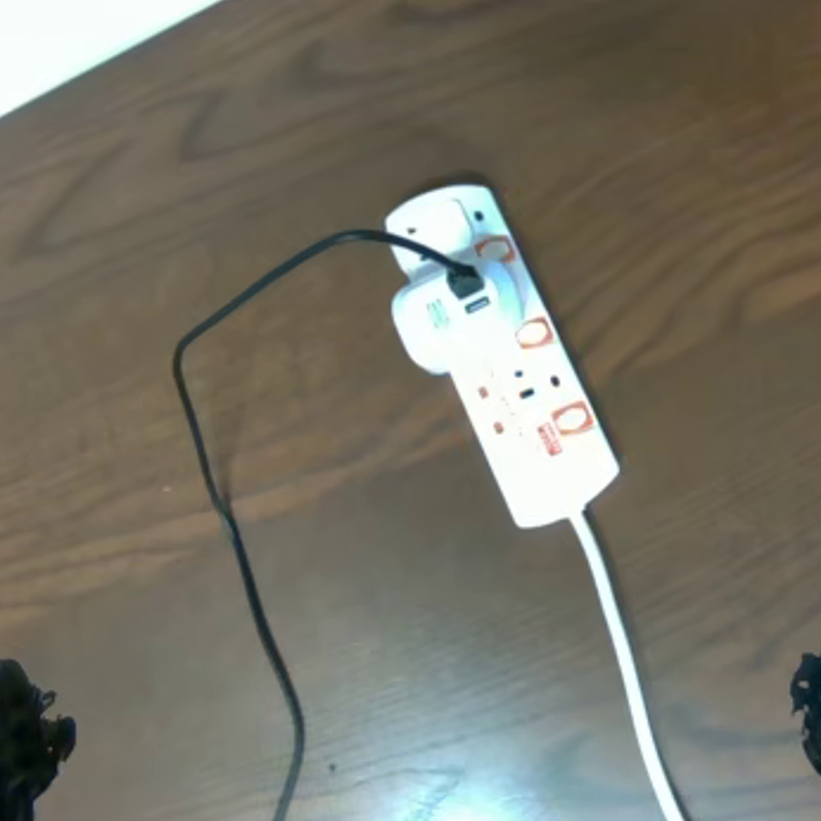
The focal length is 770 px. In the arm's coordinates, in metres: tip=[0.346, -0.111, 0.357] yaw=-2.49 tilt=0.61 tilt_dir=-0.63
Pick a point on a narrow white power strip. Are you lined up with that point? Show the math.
Narrow white power strip: at (473, 321)
Going straight down, the gripper lands at: (526, 576)
Gap right in the picture ≈ -0.024 m
Gap up in the picture ≈ 0.139 m
Picture right, in the arm's axes = (cos(yaw), sin(yaw)) = (cos(-2.49), sin(-2.49)) = (-0.795, -0.606)
Picture up, in the arm's axes = (-sin(yaw), cos(yaw)) = (0.606, -0.795)
Move = gap right * picture right + gap up * picture up = -0.024 * (-0.795, -0.606) + 0.139 * (0.606, -0.795) = (0.103, -0.096) m
Goal = tip + move = (0.346, -0.111) + (0.103, -0.096) = (0.449, -0.207) m
Distance to move = sqrt(0.103^2 + (-0.096)^2) = 0.141 m
Lined up (within 0.02 m)? 0.141 >= 0.02, so no
